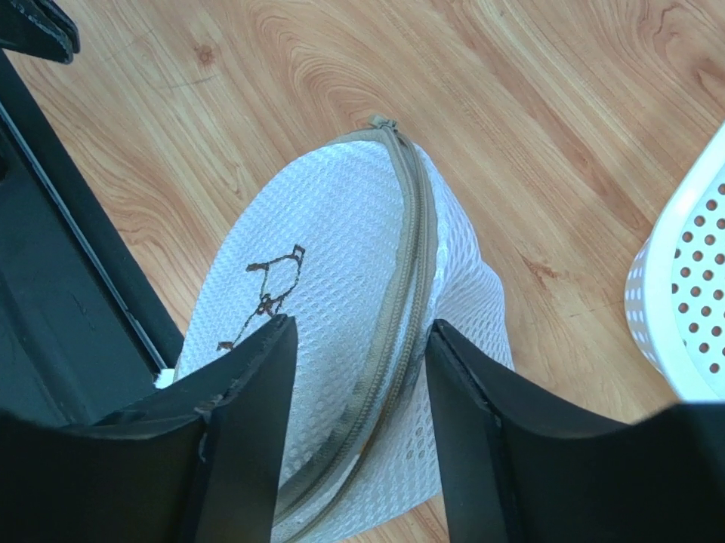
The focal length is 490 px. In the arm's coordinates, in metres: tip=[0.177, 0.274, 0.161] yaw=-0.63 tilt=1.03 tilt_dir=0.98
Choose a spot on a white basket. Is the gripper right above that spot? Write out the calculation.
White basket: at (714, 336)
Spot straight below the gripper: (363, 328)
Offset right in the picture ≈ 0.190 m
Offset up in the picture ≈ -0.003 m
Picture right, in the arm's axes = (cos(yaw), sin(yaw)) = (cos(-0.63), sin(-0.63)) = (0.808, -0.589)
Picture up, in the arm's axes = (-sin(yaw), cos(yaw)) = (0.589, 0.808)
Move = offset right × picture right + offset up × picture up = 0.190 × (0.808, -0.589) + (-0.003) × (0.589, 0.808) = (0.152, -0.114) m
New position = tip + move = (0.177, 0.274) + (0.152, -0.114) = (0.329, 0.160) m
Length of the move = √(0.152² + (-0.114)²) = 0.190 m
Lined up (within 0.02 m)? 0.190 ≥ 0.02, so no
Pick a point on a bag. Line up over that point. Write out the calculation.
Bag: at (351, 253)
Spot straight below the gripper: (363, 328)
Offset right in the picture ≈ -0.005 m
Offset up in the picture ≈ 0.029 m
Picture right, in the arm's axes = (cos(yaw), sin(yaw)) = (cos(-0.63), sin(-0.63)) = (0.808, -0.589)
Picture up, in the arm's axes = (-sin(yaw), cos(yaw)) = (0.589, 0.808)
Move = offset right × picture right + offset up × picture up = -0.005 × (0.808, -0.589) + 0.029 × (0.589, 0.808) = (0.013, 0.026) m
New position = tip + move = (0.177, 0.274) + (0.013, 0.026) = (0.190, 0.300) m
Length of the move = √(0.013² + 0.026²) = 0.029 m
Lined up already (within 0.02 m)? 0.029 ≥ 0.02, so no
